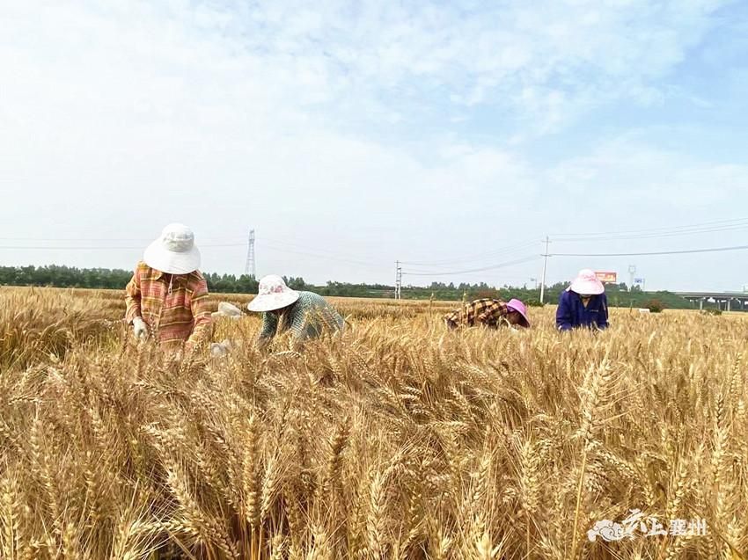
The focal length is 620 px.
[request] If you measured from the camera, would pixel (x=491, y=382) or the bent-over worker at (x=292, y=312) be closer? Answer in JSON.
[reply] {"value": "pixel (x=491, y=382)"}
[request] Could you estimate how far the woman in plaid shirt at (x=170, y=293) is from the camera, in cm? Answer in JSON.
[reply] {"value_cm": 401}
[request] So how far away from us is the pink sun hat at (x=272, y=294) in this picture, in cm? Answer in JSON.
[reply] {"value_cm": 407}
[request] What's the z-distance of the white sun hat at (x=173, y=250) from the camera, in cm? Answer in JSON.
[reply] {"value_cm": 393}
